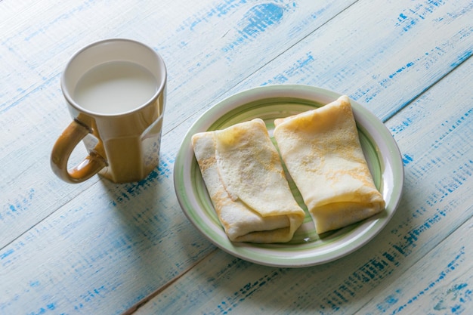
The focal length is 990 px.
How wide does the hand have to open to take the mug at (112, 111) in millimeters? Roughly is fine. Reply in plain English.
Around 81 mm, I'd say.
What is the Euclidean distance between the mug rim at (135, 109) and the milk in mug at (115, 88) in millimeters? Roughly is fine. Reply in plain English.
approx 51 mm
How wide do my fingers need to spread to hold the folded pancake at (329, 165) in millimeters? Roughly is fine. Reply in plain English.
About 66 mm.
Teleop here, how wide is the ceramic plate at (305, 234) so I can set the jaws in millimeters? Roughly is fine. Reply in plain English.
Around 199 mm, I'd say.
